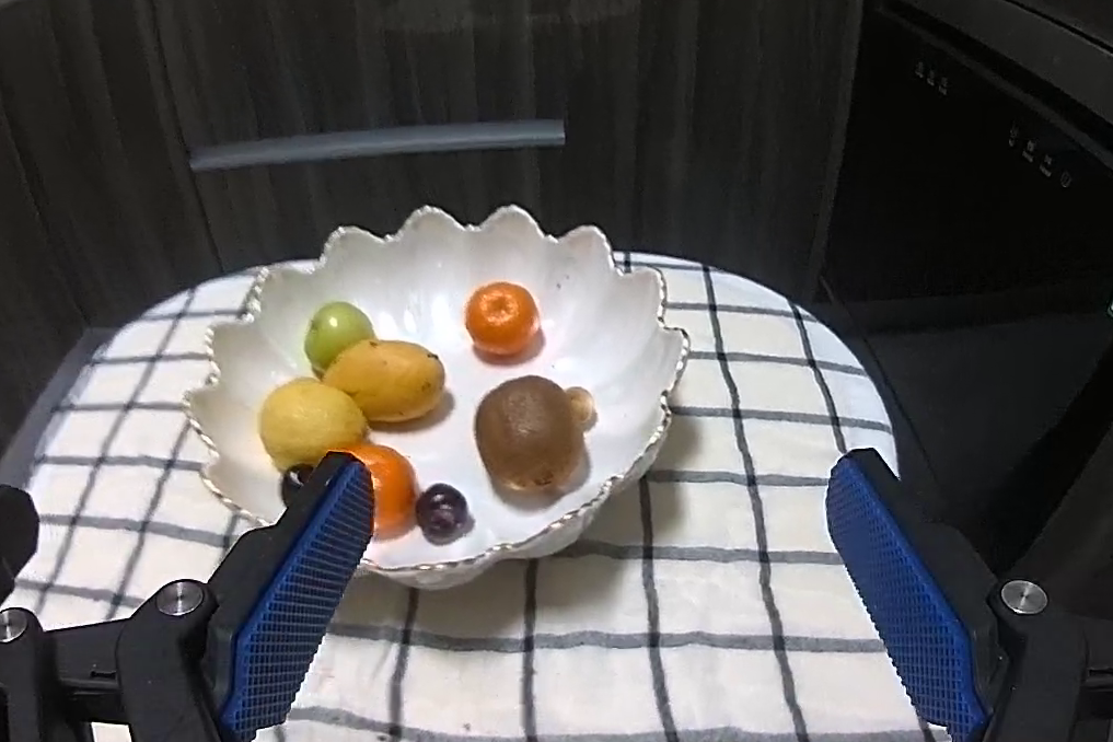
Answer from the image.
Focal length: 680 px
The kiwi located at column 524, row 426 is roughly 5 cm across.
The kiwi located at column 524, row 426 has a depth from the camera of 34 cm.
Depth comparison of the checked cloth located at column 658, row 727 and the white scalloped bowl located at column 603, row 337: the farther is the white scalloped bowl.
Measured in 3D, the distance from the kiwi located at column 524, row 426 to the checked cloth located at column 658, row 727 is 16 cm.
